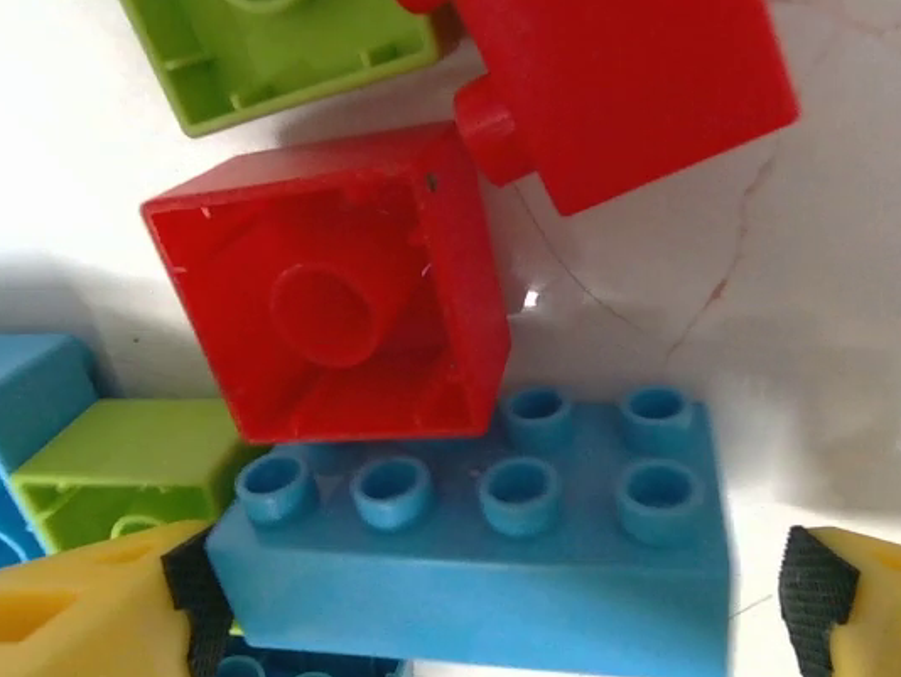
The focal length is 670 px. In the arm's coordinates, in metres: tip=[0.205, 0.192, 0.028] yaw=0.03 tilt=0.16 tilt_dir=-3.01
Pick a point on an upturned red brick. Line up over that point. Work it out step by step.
Upturned red brick: at (328, 301)
Going straight down, the gripper lands at: (510, 554)
Gap right in the picture: about -0.021 m
Gap up in the picture: about 0.040 m
Picture right, in the arm's axes = (cos(yaw), sin(yaw)) = (cos(0.03), sin(0.03)) = (1.000, 0.030)
Picture up, in the arm's axes = (-sin(yaw), cos(yaw)) = (-0.030, 1.000)
Move = gap right * picture right + gap up * picture up = -0.021 * (1.000, 0.030) + 0.040 * (-0.030, 1.000) = (-0.022, 0.039) m
Goal = tip + move = (0.205, 0.192) + (-0.022, 0.039) = (0.183, 0.231) m
Distance to move = sqrt((-0.022)^2 + 0.039^2) = 0.045 m
Lined up to begin with (within 0.02 m)? 0.045 >= 0.02, so no
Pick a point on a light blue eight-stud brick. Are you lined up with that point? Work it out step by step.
Light blue eight-stud brick: at (471, 554)
Going straight down, the gripper lands at: (510, 554)
Gap right in the picture: about -0.003 m
Gap up in the picture: about 0.014 m
Picture right, in the arm's axes = (cos(yaw), sin(yaw)) = (cos(0.03), sin(0.03)) = (1.000, 0.030)
Picture up, in the arm's axes = (-sin(yaw), cos(yaw)) = (-0.030, 1.000)
Move = gap right * picture right + gap up * picture up = -0.003 * (1.000, 0.030) + 0.014 * (-0.030, 1.000) = (-0.003, 0.014) m
Goal = tip + move = (0.205, 0.192) + (-0.003, 0.014) = (0.202, 0.206) m
Distance to move = sqrt((-0.003)^2 + 0.014^2) = 0.014 m
Lined up (within 0.02 m)? 0.014 < 0.02, so yes
